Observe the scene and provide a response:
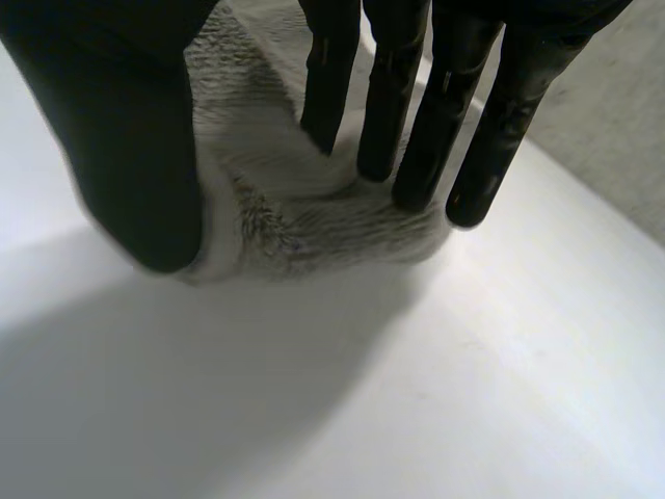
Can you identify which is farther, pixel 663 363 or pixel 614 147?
pixel 614 147

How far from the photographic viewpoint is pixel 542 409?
0.31 meters

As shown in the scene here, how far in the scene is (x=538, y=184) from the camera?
1.793ft

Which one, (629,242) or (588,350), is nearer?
(588,350)

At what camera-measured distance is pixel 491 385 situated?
1.012ft

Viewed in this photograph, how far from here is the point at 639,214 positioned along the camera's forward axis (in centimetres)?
58.0

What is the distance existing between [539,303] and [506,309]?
4.8 cm

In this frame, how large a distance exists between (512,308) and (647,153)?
1.231 feet

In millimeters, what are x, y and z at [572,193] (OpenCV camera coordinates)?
(340, -73, 568)

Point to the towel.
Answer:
[282,207]

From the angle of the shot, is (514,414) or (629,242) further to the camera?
(629,242)

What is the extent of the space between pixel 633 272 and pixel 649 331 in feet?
0.30

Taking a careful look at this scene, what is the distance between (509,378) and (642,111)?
460 millimetres

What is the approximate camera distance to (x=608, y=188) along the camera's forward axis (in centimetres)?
59.1

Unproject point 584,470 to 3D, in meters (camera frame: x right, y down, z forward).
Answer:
(0.184, 0.161, 0.292)

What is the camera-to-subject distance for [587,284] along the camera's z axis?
0.44 m

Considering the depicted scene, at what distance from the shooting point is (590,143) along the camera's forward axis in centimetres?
58.8

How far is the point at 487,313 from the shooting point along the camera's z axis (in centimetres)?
35.4
